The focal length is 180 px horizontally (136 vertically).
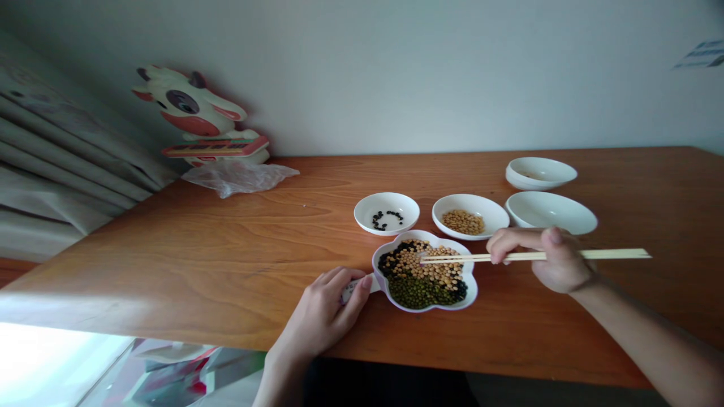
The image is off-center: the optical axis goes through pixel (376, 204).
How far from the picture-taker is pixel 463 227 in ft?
1.06

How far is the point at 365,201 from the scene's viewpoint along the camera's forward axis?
338mm

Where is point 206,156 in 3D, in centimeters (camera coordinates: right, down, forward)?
(-48.2, -17.9, 49.8)

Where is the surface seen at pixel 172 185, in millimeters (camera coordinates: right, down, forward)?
(-644, -77, 555)

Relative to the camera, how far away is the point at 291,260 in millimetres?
311

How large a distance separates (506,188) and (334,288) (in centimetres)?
45.6

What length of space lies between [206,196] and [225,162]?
142 millimetres

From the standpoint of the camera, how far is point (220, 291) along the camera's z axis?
279 millimetres

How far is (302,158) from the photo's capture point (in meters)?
0.61

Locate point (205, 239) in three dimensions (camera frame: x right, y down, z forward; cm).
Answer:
(-35.4, 9.7, 36.4)

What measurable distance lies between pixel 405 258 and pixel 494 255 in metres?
0.13

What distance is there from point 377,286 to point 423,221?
0.18 m

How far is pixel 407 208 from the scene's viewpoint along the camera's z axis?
333 mm

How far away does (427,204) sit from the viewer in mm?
388

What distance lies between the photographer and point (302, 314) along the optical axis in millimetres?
203

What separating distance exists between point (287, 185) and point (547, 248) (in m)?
0.53

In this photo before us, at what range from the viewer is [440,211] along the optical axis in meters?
0.34

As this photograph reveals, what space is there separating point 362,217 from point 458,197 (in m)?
0.18
